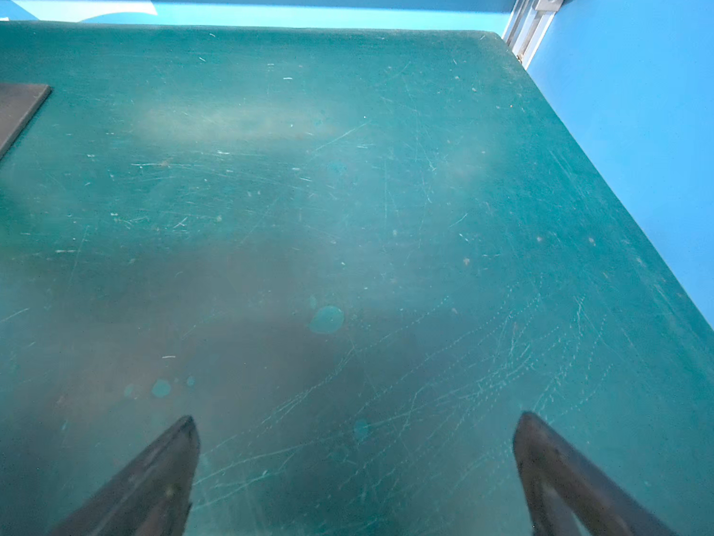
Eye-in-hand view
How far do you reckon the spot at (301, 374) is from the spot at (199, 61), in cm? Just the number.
29.8
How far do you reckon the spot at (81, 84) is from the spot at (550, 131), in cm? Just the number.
42.4
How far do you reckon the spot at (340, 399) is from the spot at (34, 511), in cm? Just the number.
13.0
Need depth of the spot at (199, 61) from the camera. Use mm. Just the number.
299
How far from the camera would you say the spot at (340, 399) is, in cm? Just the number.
16.5
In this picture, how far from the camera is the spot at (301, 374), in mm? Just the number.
169
